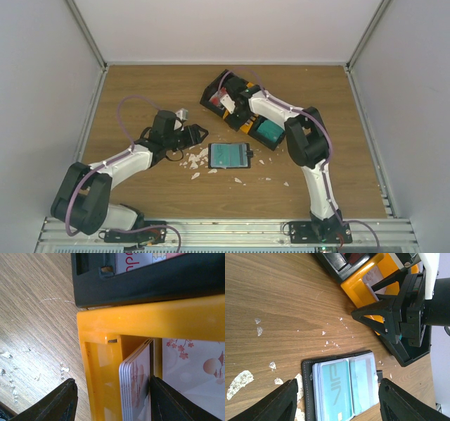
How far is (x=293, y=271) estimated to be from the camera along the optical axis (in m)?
0.176

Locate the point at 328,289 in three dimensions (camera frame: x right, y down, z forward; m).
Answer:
(-0.013, -0.078, 0.216)

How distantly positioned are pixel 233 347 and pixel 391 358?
0.318m

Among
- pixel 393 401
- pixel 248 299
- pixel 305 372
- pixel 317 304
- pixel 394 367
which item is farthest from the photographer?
pixel 394 367

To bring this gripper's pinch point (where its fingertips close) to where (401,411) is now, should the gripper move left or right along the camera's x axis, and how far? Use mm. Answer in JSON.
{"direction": "right", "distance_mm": 30}

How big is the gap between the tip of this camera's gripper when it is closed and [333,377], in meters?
0.098

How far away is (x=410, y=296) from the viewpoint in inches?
5.98

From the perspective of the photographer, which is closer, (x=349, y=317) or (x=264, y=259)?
(x=264, y=259)

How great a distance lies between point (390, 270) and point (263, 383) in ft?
1.040

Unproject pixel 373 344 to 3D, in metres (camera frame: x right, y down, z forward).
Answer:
(0.076, 0.013, 0.288)

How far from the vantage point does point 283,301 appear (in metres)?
0.164

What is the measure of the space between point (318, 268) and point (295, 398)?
18.4 cm

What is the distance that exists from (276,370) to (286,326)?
0.166 ft

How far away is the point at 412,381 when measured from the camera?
1.396ft

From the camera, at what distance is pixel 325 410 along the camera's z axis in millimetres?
175

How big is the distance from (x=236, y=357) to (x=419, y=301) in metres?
0.189

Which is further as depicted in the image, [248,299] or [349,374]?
[349,374]

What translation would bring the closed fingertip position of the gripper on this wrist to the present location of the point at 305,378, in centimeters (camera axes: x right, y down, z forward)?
(-3.9, 1.6, 7.4)

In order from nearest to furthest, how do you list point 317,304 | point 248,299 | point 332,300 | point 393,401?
point 393,401
point 248,299
point 317,304
point 332,300

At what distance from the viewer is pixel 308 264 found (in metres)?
0.194

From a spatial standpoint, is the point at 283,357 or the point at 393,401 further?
the point at 283,357

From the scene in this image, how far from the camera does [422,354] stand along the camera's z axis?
311 millimetres

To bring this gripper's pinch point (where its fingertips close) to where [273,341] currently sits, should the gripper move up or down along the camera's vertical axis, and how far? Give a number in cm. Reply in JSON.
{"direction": "up", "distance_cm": 3.1}

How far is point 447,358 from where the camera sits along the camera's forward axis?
1.919 feet

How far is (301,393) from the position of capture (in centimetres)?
16.8

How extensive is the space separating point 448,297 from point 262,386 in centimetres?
21.4

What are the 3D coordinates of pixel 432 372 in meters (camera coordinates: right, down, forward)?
(0.434, 0.157, 0.619)
